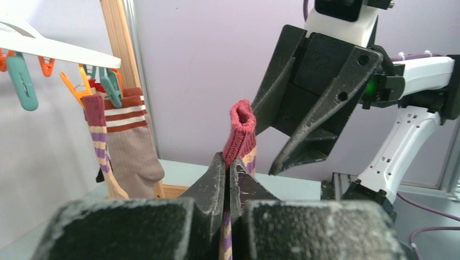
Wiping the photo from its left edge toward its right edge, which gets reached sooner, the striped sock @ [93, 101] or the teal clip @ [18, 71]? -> the teal clip
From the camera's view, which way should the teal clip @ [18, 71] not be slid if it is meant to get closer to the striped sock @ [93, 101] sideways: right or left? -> left
